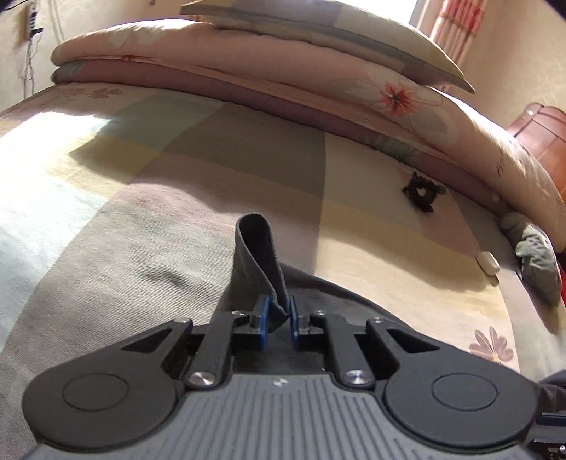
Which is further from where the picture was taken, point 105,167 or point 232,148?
point 232,148

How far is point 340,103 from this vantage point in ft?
1.634

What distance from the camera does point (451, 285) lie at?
30.5cm

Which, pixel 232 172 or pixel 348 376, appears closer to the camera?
pixel 348 376

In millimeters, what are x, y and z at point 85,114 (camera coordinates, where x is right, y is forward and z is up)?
(-390, 376, 250)

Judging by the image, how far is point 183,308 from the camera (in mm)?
193

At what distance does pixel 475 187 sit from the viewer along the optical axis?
547 millimetres

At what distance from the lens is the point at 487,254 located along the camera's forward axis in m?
0.358

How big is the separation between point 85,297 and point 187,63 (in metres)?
0.559

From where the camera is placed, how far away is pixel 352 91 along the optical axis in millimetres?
453

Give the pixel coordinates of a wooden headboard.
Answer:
[545,131]

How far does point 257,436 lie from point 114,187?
1.011 feet

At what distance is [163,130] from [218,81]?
22.8 cm

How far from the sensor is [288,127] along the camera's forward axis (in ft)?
1.678

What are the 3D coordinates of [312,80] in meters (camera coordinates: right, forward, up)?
(0.064, 0.463, 0.321)

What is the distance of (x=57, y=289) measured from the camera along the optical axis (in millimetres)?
161

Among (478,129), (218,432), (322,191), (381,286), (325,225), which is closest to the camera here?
(218,432)

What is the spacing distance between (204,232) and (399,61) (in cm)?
57.6
